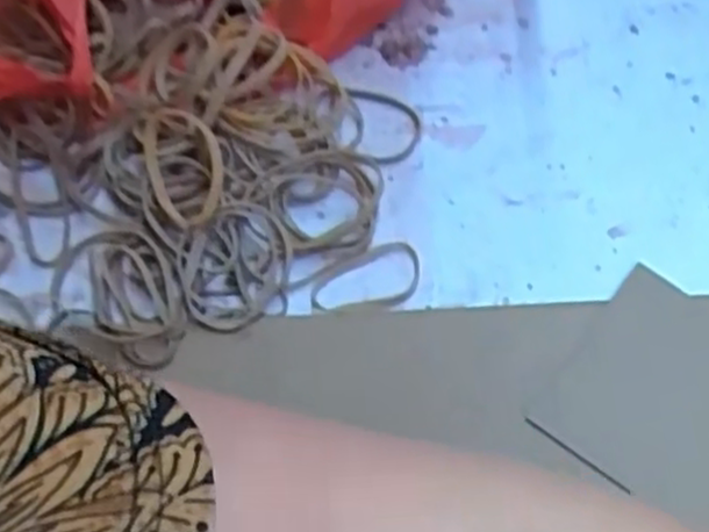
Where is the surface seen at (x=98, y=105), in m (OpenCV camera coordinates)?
(-0.133, -0.084, 0.508)

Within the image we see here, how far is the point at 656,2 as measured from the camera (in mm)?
514

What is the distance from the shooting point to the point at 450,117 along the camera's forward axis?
499 mm

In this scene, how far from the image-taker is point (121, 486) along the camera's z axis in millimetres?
165

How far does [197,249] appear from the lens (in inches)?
18.63

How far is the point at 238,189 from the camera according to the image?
0.480m

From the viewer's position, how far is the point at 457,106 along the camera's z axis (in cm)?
50.0

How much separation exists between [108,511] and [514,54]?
0.416m

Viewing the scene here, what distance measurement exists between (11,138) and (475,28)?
26.4 centimetres

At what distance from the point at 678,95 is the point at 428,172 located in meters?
0.155

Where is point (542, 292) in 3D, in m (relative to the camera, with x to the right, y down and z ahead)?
(0.104, 0.015, 0.451)

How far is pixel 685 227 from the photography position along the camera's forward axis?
17.99 inches

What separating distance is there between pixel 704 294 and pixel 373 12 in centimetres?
24.3

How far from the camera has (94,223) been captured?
49.4cm

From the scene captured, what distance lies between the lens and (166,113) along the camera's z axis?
0.477 metres

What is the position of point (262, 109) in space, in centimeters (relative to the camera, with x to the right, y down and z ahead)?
(-4.5, -8.2, 48.8)
